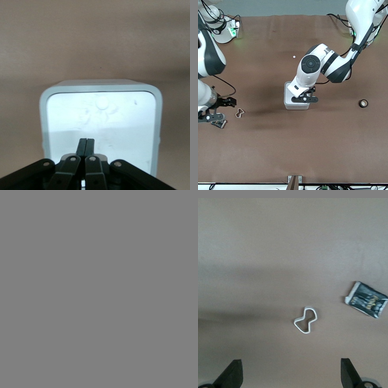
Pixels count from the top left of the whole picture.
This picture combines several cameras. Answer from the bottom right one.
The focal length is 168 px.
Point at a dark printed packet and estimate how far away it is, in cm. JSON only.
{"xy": [366, 300], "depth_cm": 33.7}
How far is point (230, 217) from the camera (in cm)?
33.7
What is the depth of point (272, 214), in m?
0.335
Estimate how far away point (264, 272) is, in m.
0.359
